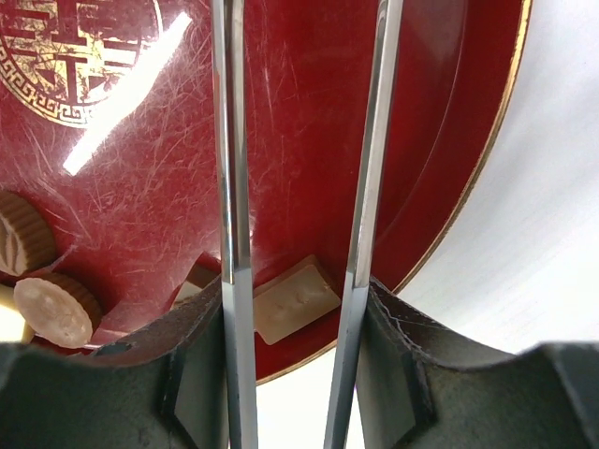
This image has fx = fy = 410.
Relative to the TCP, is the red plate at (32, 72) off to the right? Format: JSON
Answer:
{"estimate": false}
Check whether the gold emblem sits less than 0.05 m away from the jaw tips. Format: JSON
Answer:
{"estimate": false}
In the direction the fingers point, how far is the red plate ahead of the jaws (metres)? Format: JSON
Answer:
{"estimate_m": 0.059}
